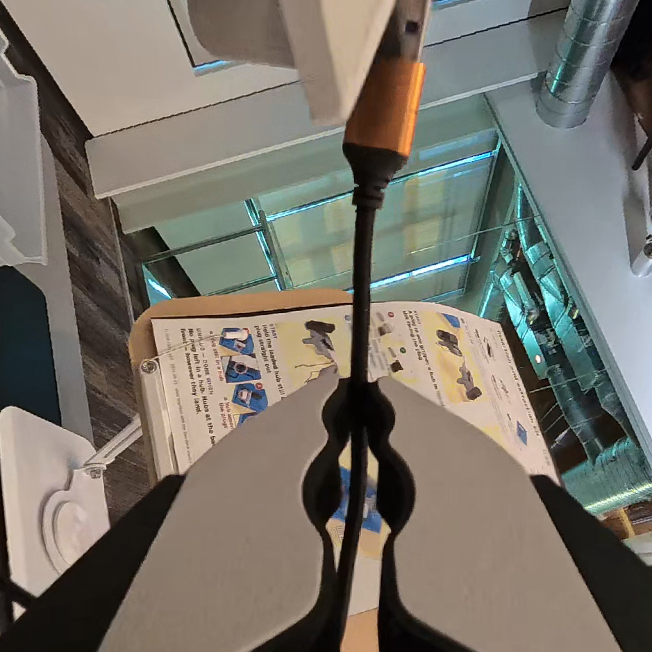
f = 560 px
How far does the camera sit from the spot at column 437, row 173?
4.80m

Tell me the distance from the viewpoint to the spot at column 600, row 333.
2.87m

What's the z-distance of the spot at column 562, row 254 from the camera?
3.09m

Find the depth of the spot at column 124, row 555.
0.08m

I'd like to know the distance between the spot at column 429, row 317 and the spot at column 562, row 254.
2.79m

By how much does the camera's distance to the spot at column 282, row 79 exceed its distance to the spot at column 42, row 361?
3.01m

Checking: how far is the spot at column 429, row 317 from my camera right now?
0.60m

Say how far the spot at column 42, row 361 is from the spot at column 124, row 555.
0.58m

